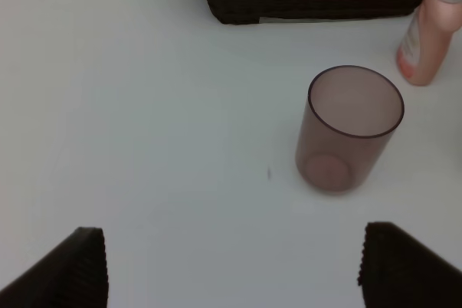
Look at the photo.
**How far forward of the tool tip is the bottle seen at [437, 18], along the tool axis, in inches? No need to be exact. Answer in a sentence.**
Only counting the approach direction, the bottle seen at [437, 18] is forward of the fingertip plane by 13 in.

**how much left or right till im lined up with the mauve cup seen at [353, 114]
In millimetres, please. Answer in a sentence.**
In the left-right direction, the mauve cup seen at [353, 114] is displaced from the claw by 105 mm to the right.

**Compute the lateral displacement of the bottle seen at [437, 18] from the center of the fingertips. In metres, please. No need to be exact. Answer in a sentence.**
The arm's lateral step to align the jaws with the bottle seen at [437, 18] is 0.19 m to the right.

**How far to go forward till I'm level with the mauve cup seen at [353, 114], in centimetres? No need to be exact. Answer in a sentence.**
The fingertips would draw level with the mauve cup seen at [353, 114] after a forward move of 25 cm.

